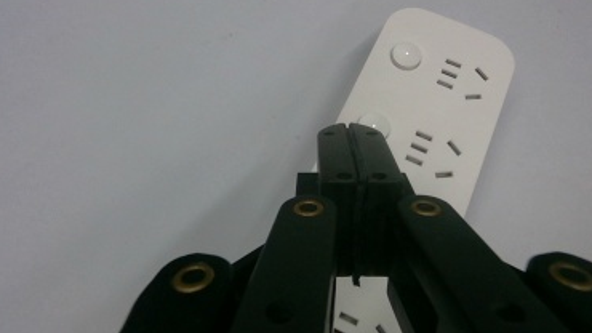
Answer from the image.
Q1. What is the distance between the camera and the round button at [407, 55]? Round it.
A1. 17 centimeters

